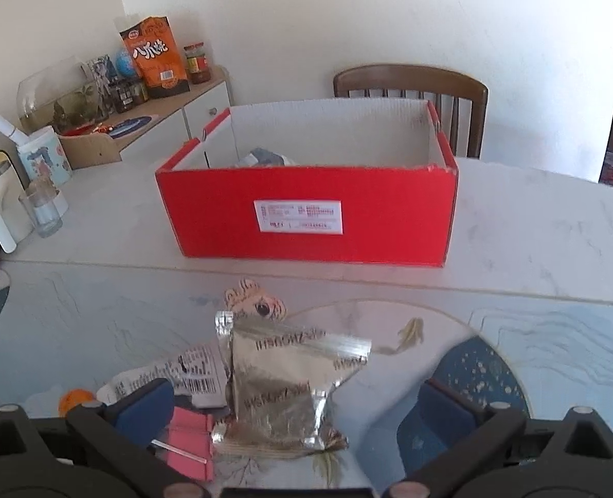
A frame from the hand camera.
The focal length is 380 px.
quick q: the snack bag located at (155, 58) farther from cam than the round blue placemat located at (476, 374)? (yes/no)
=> yes
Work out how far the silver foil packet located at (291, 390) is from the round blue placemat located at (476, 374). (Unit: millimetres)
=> Between the silver foil packet located at (291, 390) and the round blue placemat located at (476, 374), the distance is 146 millimeters.
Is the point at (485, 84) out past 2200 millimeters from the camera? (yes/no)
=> no
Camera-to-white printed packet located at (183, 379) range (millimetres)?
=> From the viewpoint of this photo, the white printed packet located at (183, 379) is 267 millimeters away.
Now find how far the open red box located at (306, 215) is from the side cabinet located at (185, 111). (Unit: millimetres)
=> Measured point to point, the side cabinet located at (185, 111) and the open red box located at (306, 215) are 767 millimeters apart.
